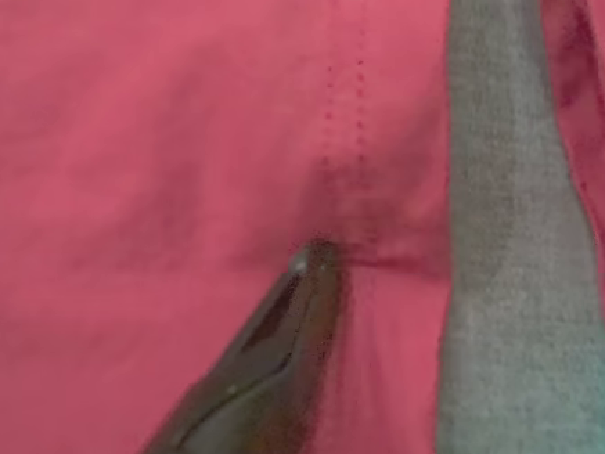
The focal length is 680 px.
How far off is the hem at column 368, row 69 from whoever took this picture? Roughly is fine.

4 inches

What depth does the camera see the spot at pixel column 389, row 202 at? Roughly is fine.

4 inches

What's the camera depth reading for the spot at pixel column 130, row 274? Roughly is fine.

4 inches

Report the depth value at the spot at pixel column 101, row 328. Roughly is fine.

4 inches

the depth at the spot at pixel column 154, row 361? Roughly is fine.

4 inches

